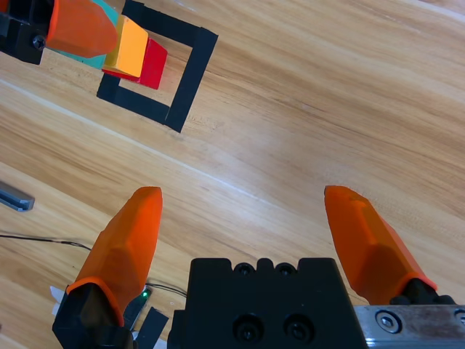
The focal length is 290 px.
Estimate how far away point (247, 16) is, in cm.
26.8
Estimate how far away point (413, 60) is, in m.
0.251
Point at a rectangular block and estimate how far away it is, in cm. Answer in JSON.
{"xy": [155, 56], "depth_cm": 26.5}
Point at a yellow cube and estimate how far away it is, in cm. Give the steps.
Position in the image: (125, 59)
Edge pixels: (121, 73), (134, 21)
Size in pixels = sqrt((134 - 121)^2 + (73 - 21)^2) = 54 px
Real size: about 4.1 cm
Distance = focal length * real size / size in pixels = 290 * 4.1 / 54 = 22.0 cm
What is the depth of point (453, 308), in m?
0.075
